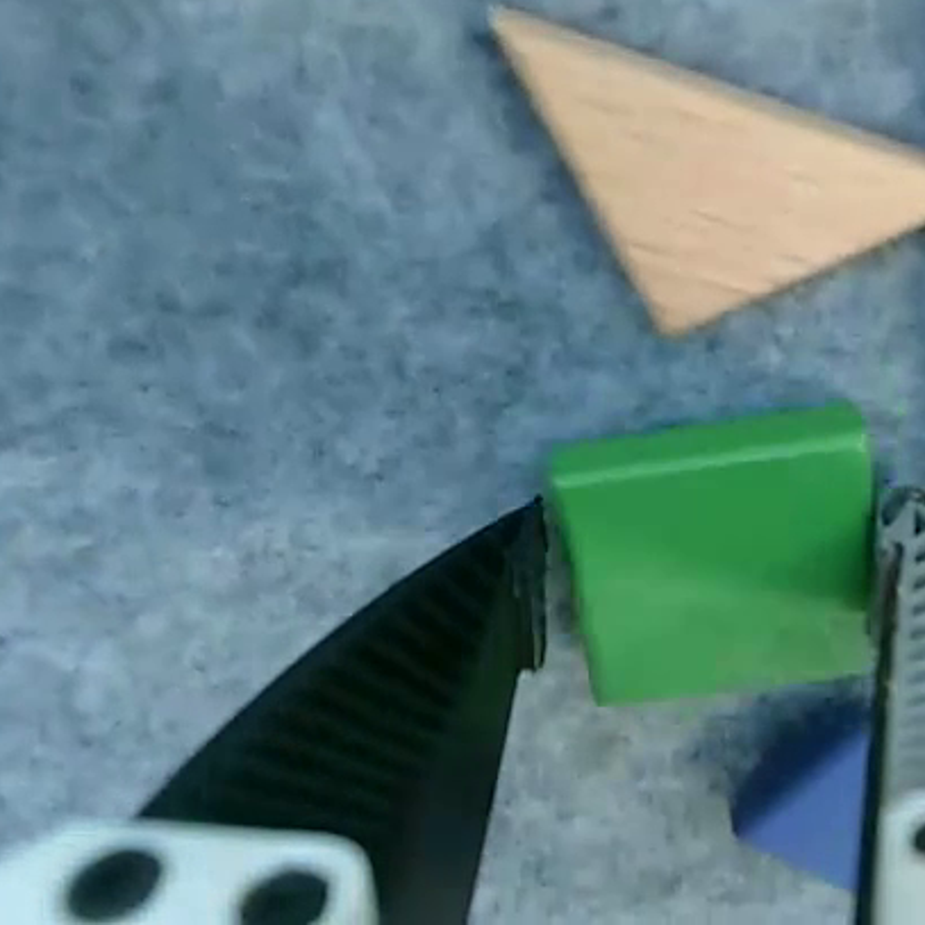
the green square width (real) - 1.3 in
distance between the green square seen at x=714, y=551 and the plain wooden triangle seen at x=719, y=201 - 1.6 in
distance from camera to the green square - 4.6 in
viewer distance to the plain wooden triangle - 3.7 in
